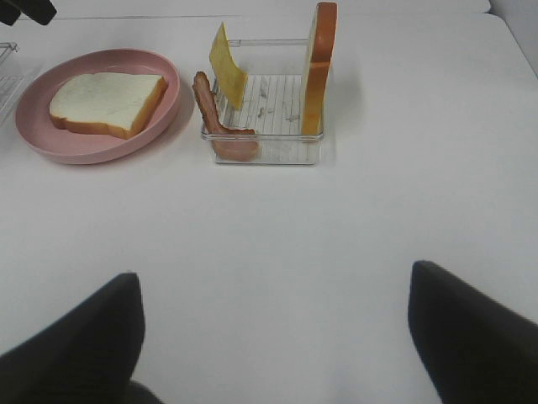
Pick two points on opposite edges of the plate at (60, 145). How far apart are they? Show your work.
True span ≈ 19.9 cm
Opposite edges: (20, 133), (179, 80)
Span in the image = √((179 − 20)² + (133 − 80)²) = 168 px
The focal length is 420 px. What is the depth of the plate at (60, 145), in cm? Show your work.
Distance from the camera = focal length × true span / span in the image = 420 × 19.9 / 168 = 49.8 cm
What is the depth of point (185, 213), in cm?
44.2
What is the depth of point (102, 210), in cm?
45.2
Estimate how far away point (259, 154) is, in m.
0.47
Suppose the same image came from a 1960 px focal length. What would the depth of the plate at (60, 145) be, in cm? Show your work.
Distance from the camera = focal length × true span / span in the image = 1960 × 19.9 / 168 = 232.2 cm
